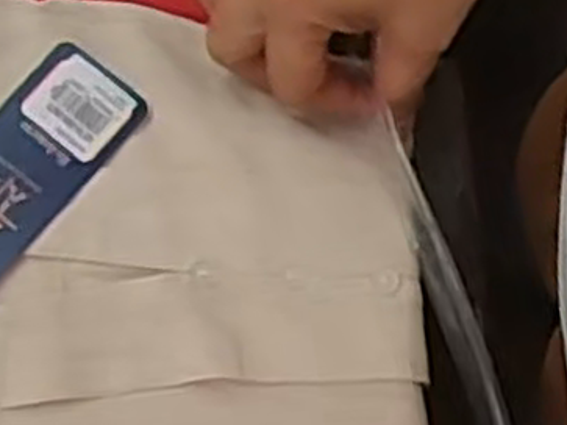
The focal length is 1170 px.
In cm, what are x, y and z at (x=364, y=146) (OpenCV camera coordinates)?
(3.3, -2.7, 48.2)

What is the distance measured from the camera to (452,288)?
18.00 inches

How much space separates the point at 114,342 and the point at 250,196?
80 mm

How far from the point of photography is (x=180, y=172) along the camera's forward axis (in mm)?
461

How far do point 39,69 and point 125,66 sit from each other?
34 millimetres

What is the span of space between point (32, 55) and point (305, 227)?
129 mm

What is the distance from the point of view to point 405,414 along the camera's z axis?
1.461 feet

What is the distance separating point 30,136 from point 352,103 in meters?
0.130

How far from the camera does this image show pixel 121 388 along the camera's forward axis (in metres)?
0.434

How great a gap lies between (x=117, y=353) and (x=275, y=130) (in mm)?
113

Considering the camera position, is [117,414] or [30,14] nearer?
[117,414]

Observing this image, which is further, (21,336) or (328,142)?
(328,142)

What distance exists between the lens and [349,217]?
466mm

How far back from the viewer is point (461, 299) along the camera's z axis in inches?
17.92

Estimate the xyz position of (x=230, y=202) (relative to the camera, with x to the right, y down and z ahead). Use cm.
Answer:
(-2.1, -0.4, 46.0)

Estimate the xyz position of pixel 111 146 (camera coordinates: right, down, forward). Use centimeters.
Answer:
(-6.8, -2.6, 46.0)

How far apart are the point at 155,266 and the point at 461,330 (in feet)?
0.402

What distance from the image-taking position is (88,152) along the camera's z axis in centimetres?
45.8

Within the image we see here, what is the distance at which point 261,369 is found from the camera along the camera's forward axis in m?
0.439

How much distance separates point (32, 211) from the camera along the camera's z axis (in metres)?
0.449
